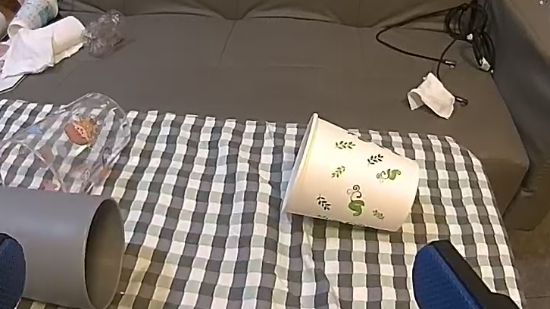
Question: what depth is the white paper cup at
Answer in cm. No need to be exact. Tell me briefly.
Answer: The camera is 29 centimeters from the white paper cup.

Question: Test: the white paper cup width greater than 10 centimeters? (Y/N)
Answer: N

